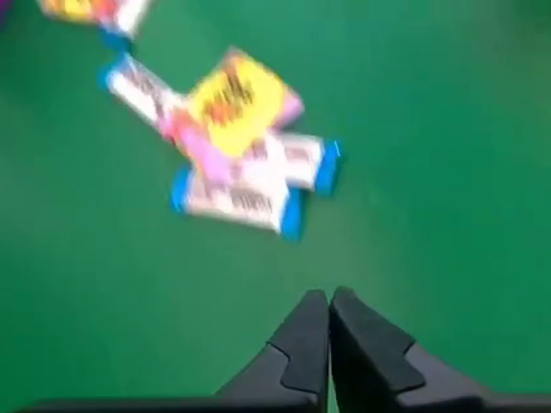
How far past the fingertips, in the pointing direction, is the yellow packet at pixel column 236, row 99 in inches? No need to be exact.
8 inches
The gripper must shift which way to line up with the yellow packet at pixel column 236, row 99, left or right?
left
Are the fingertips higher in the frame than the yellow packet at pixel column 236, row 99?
no
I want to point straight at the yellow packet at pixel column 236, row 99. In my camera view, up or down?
up
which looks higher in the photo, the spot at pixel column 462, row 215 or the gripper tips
the spot at pixel column 462, row 215
